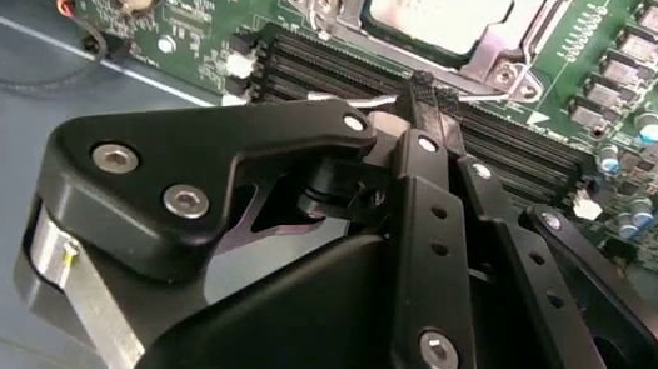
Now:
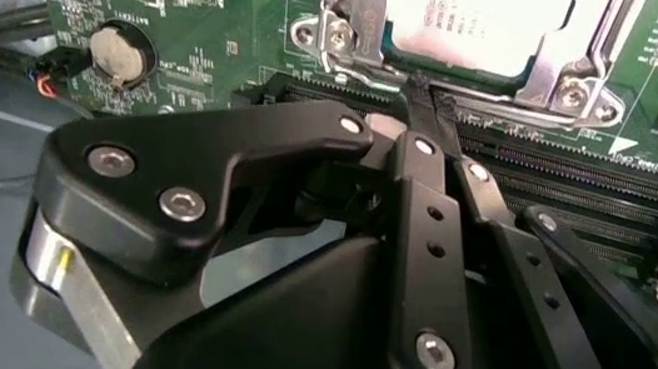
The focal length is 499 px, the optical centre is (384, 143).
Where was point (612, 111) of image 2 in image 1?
[533, 91]
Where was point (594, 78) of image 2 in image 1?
[522, 64]
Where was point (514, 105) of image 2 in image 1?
[459, 76]
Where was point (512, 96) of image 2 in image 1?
[458, 69]
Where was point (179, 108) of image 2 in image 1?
[178, 41]
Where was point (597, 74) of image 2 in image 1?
[524, 61]
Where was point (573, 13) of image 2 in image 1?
[512, 12]
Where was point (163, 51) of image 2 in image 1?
out of view
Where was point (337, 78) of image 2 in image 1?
[320, 34]
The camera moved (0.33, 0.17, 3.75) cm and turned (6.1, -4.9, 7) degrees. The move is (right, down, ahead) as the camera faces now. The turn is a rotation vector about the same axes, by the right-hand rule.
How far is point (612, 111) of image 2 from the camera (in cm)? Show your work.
Same point in image 1: (533, 91)
Lens distortion: small
Without the rotation = (533, 91) rotated by (-6.1, 4.9, -7) degrees = (575, 123)
Disparity in x = 575 - 612 = -37 px
Pixels from centre = 575 - 384 = 191 px
Depth = (focal length · move right - pixels from centre · move ahead) / disparity = (499 · 0.33 - 191 · 3.75) / (-37) = (164.67 - 716.25) / (-37) = -551.58 / (-37) = 14.9 cm
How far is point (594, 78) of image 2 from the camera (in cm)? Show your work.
Same point in image 1: (522, 64)
Lens distortion: small
Without the rotation = (522, 64) rotated by (-6.1, 4.9, -7) degrees = (559, 97)
Disparity in x = 559 - 594 = -35 px
Pixels from centre = 559 - 384 = 175 px
Depth = (focal length · move right - pixels from centre · move ahead) / disparity = (499 · 0.33 - 175 · 3.75) / (-35) = (164.67 - 656.25) / (-35) = -491.58 / (-35) = 14.0 cm
